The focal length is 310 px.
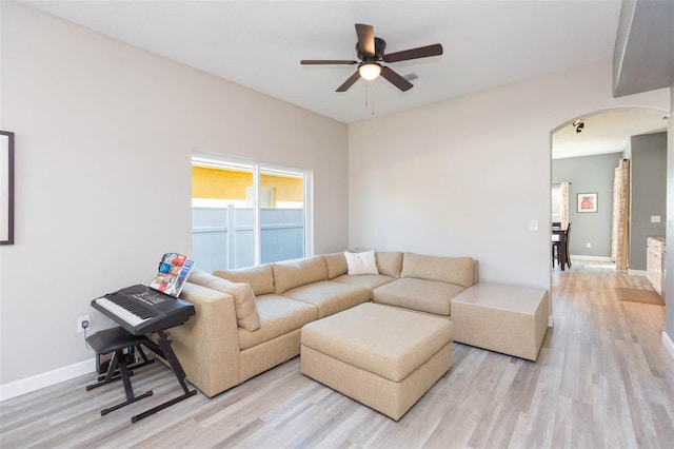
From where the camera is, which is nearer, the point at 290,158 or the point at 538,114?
the point at 538,114

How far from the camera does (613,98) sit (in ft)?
10.2

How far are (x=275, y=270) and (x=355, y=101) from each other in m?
2.49

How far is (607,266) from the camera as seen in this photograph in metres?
7.23

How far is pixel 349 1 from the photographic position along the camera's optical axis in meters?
2.25

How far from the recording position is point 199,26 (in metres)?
2.56

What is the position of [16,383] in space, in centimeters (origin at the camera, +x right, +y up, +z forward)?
(-239, -118, 231)

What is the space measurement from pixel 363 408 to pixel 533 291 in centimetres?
237

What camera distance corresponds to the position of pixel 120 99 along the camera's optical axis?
2.76 metres

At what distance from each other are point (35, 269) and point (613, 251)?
1040cm

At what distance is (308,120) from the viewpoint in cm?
459

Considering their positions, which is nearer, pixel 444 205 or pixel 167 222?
pixel 167 222

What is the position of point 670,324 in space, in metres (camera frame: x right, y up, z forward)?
(3.14, -0.94, 2.92)

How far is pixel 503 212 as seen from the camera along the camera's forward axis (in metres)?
3.81

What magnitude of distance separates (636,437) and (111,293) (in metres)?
3.83

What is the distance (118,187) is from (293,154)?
219 cm

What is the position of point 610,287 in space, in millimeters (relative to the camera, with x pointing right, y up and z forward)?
(4706, -1079, 5340)

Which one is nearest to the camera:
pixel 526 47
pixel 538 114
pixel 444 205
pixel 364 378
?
pixel 364 378

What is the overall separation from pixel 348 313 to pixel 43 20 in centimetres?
337

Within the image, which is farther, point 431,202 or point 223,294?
point 431,202

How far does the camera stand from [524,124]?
11.9 ft

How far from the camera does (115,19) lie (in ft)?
8.07

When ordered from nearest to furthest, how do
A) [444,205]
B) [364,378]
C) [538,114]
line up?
1. [364,378]
2. [538,114]
3. [444,205]
